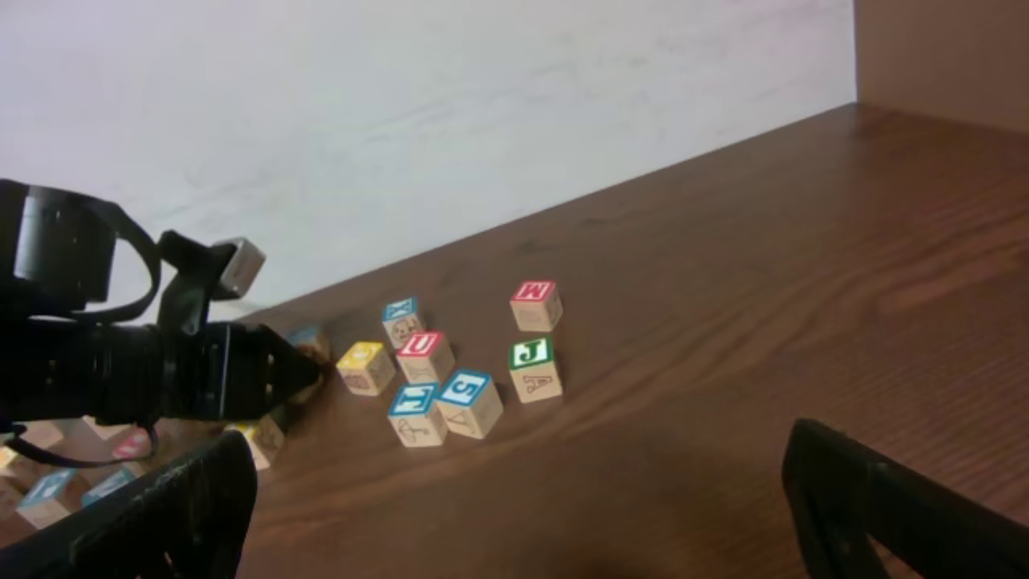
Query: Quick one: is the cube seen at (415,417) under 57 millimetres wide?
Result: Yes
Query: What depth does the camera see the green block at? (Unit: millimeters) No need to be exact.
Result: About 352 millimetres
